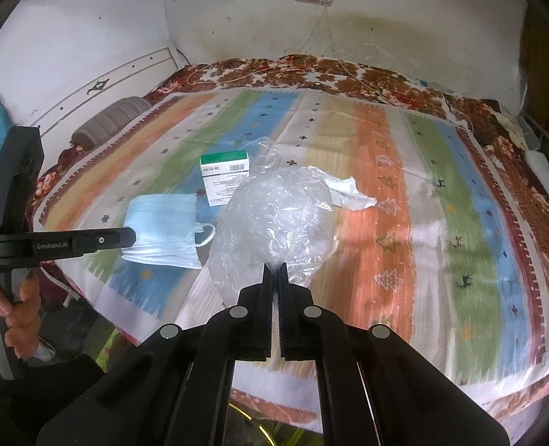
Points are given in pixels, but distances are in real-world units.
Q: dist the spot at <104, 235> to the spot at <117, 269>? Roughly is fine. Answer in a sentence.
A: I'd say 187mm.
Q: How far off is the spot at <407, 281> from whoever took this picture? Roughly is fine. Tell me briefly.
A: 257mm, roughly.
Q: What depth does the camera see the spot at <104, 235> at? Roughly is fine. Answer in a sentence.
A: The spot at <104, 235> sits about 148mm away.
